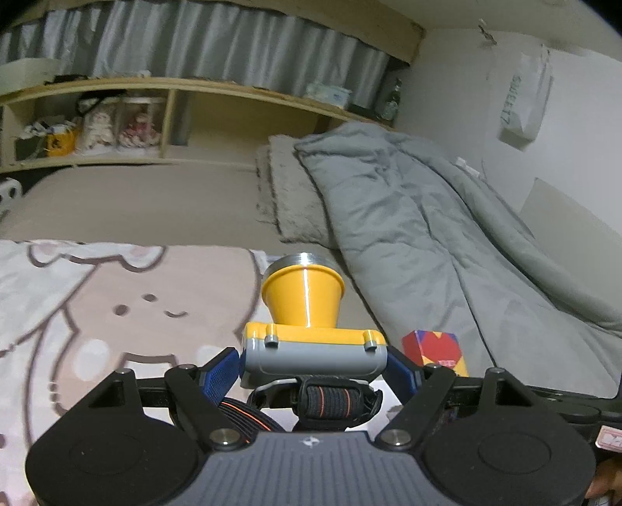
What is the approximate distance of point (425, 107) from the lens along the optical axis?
107.3cm

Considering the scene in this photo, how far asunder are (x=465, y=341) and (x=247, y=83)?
121.7 centimetres

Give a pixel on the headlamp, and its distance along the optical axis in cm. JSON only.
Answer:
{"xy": [311, 331], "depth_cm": 13.1}

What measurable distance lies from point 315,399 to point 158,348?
0.303 metres

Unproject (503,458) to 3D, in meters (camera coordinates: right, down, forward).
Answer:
(0.042, 0.038, 0.044)

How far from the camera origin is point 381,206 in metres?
0.628

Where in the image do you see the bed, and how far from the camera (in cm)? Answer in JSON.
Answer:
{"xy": [136, 199], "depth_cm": 63.3}

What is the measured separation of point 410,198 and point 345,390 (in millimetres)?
666

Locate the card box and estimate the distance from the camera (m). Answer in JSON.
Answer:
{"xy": [435, 350], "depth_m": 0.207}

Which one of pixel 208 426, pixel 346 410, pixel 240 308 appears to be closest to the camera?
pixel 208 426

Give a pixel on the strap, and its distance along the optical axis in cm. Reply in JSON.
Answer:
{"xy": [331, 401], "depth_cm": 11.2}

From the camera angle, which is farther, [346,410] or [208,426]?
[346,410]

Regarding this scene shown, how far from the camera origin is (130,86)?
622mm

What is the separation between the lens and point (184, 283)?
440mm

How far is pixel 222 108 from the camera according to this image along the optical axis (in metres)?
1.001

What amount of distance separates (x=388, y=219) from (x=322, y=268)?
0.505 metres

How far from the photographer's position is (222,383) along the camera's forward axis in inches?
4.39

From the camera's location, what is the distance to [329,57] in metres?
1.007

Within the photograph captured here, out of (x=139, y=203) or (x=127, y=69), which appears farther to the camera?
(x=127, y=69)

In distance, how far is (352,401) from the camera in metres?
0.114

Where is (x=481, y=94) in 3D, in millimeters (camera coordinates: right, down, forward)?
(666, -741, 808)

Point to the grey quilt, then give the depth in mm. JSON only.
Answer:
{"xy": [447, 234], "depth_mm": 586}
